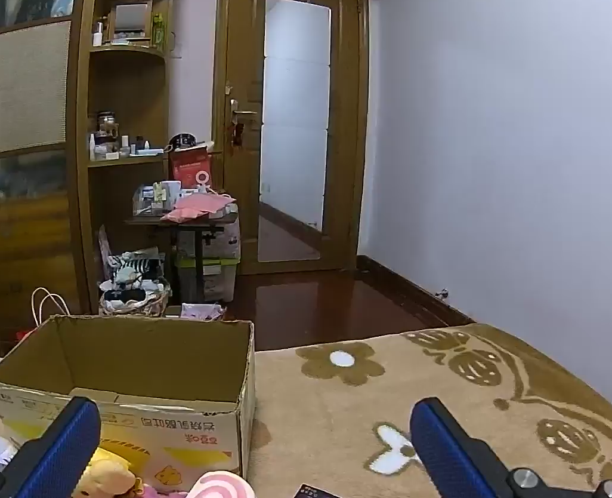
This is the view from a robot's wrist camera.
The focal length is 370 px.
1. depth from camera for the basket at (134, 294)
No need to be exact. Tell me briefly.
That's 118 cm.
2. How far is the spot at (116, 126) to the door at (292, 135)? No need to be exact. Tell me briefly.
Straight line: 99 cm.
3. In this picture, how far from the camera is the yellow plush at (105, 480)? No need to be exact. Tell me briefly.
The camera is 18 cm from the yellow plush at (105, 480).
